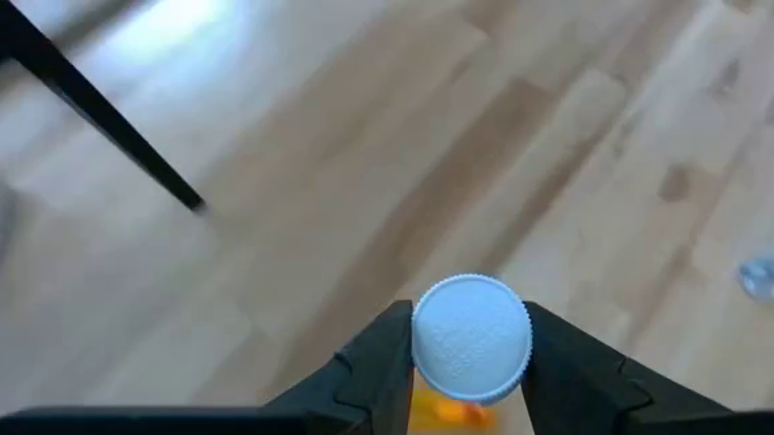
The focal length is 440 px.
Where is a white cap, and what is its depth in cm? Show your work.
Location: (469, 337)
Opposite edges: (472, 274), (472, 401)
Apparent size = 401 − 274 = 127 px
True size ≈ 2.6 cm
Distance from the camera = focal length × true size / apparent size = 440 × 2.6 / 127 = 9.0 cm
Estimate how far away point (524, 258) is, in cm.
30.7
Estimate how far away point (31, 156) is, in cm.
32.0
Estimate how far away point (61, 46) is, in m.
0.354
